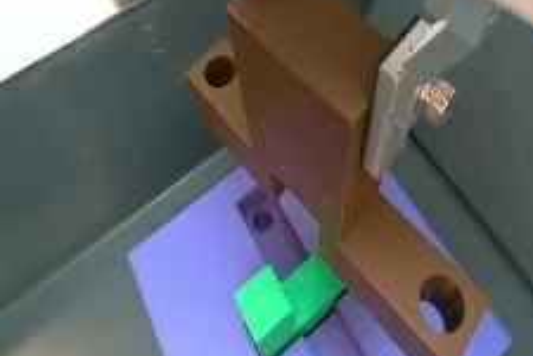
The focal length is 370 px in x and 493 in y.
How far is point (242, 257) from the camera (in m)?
0.321
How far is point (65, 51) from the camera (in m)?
0.298
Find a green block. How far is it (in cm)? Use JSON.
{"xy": [266, 309], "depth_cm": 24.9}
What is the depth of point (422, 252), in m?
0.171
